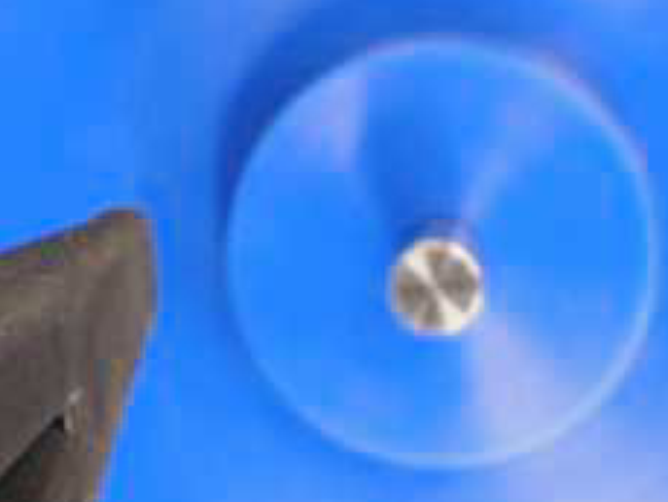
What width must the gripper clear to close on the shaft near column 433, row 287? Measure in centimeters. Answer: 1.1 centimeters
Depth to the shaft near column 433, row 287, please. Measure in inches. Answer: 9.4 inches
